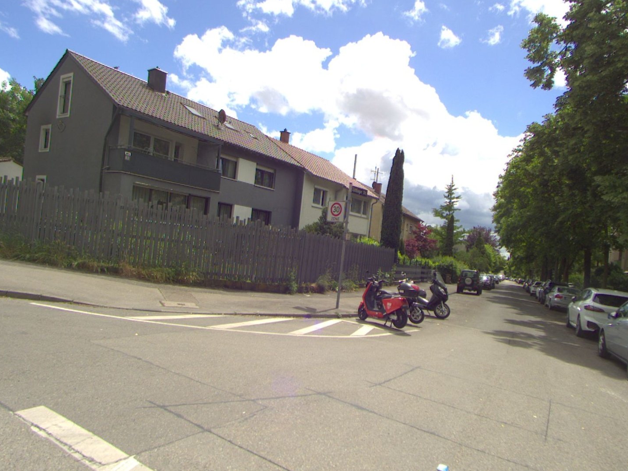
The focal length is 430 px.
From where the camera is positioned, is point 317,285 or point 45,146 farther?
point 45,146

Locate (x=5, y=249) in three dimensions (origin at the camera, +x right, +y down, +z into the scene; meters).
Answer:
(-7.56, 0.33, 10.84)

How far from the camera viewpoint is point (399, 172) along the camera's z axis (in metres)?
25.7

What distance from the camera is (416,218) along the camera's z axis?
60.3m

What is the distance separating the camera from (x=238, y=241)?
12.6 metres

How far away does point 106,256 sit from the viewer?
11.2 meters

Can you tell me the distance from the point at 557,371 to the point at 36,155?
86.7 ft

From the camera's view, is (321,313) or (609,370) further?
(321,313)

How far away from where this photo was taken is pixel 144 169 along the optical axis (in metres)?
19.7

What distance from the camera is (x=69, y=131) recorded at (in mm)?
22024

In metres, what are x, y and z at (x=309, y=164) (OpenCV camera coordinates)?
(-0.33, -4.97, 31.85)

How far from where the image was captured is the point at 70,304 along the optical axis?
7.76 metres

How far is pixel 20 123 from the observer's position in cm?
3045

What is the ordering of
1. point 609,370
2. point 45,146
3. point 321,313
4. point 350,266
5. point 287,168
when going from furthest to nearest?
point 287,168 → point 45,146 → point 350,266 → point 321,313 → point 609,370

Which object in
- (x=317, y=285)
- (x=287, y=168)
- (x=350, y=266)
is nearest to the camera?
(x=317, y=285)

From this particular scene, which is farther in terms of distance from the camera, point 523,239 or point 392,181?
point 523,239

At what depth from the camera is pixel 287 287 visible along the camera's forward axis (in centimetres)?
1363

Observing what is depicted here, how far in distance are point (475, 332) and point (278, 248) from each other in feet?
20.3

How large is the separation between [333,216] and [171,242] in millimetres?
4524

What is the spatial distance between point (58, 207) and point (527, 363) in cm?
1131

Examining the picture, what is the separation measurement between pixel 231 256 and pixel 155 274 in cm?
216

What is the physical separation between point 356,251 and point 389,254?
563 cm

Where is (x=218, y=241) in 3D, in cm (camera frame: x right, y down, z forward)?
(-269, 17, 1229)
